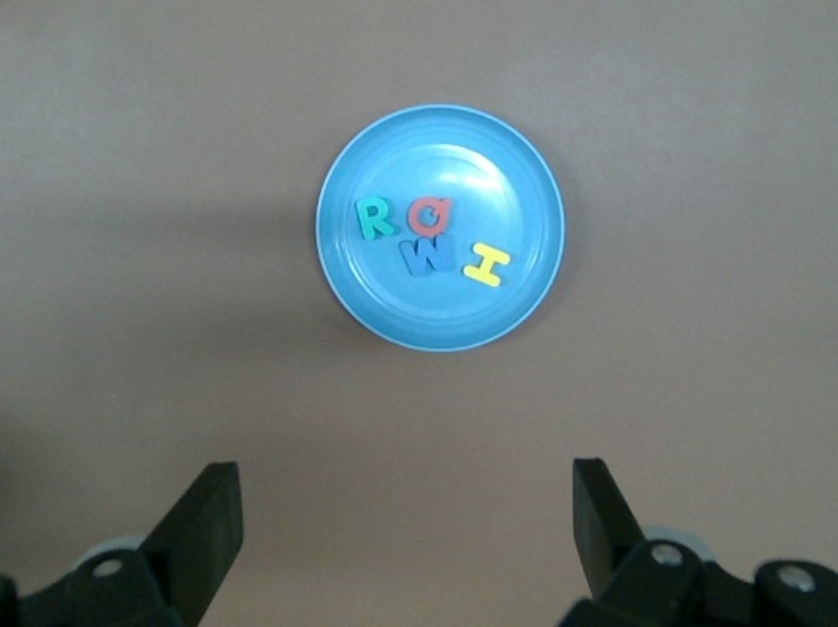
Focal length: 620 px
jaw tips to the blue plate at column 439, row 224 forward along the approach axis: 34.3 centimetres
